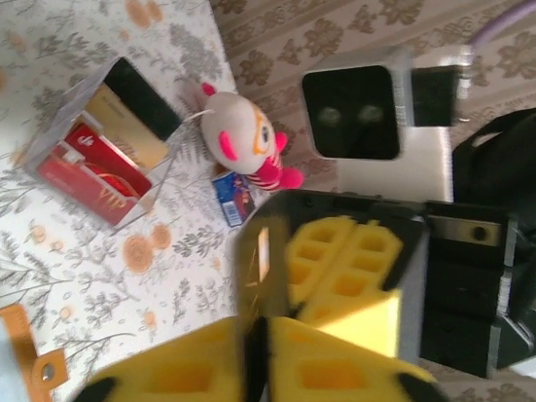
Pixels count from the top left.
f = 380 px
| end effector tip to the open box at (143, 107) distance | 30.8 centimeters. |
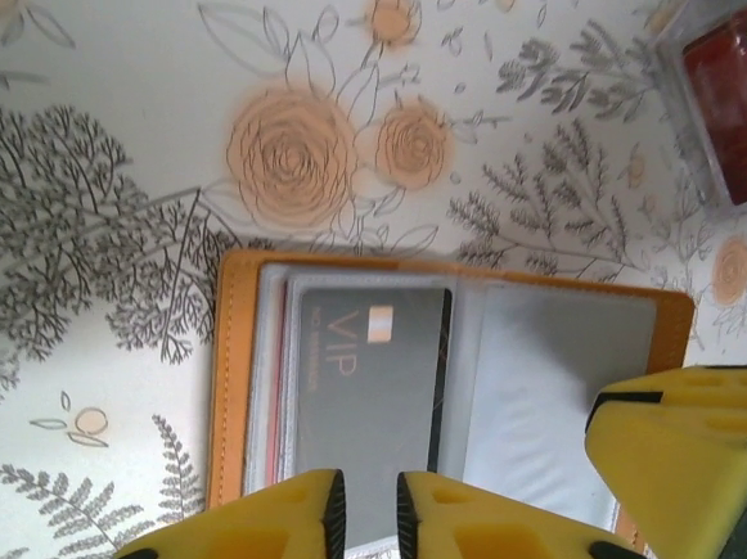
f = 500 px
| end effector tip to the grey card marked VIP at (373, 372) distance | 6.6 centimeters. |
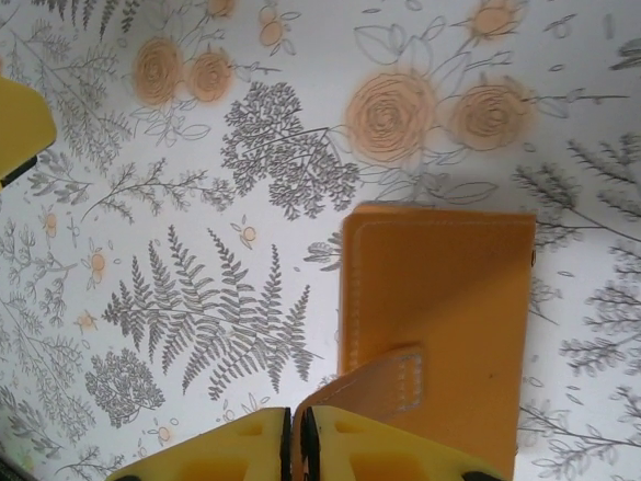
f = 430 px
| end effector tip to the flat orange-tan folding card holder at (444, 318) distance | 7.5 centimeters. |
